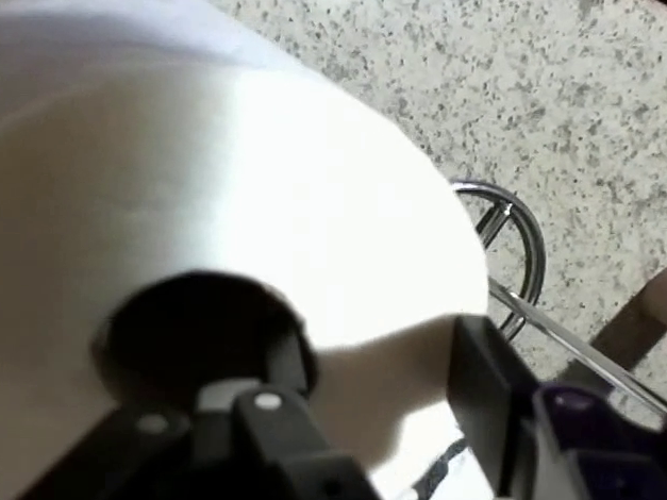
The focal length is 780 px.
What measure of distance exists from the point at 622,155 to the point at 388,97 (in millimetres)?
169

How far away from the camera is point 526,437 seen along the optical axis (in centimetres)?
13.8

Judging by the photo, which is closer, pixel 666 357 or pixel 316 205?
pixel 316 205

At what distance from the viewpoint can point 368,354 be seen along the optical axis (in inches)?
6.45

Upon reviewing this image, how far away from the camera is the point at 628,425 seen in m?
0.130

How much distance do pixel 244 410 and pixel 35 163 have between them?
5.7 centimetres

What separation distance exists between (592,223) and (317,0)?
0.240 m

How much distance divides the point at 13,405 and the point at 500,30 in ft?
1.270

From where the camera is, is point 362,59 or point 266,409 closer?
point 266,409

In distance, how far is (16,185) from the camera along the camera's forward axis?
0.436 ft

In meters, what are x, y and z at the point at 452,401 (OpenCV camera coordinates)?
(0.026, 0.034, 0.177)

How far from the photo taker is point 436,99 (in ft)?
1.534

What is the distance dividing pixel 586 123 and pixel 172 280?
0.413 m

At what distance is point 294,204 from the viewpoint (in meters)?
0.147

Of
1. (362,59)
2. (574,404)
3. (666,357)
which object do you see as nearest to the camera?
(574,404)

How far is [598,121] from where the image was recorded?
20.16 inches

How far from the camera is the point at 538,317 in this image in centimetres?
43.8

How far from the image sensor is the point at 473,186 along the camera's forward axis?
1.613 ft

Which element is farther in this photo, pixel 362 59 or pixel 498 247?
pixel 498 247

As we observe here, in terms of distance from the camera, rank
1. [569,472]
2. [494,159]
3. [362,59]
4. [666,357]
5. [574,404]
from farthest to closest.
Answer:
1. [666,357]
2. [494,159]
3. [362,59]
4. [574,404]
5. [569,472]

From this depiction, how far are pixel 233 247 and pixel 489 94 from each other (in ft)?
1.184

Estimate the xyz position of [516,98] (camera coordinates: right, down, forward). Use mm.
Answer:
(107, -90, 486)

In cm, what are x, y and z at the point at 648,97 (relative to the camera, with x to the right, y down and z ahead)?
(19.3, -9.4, 51.9)
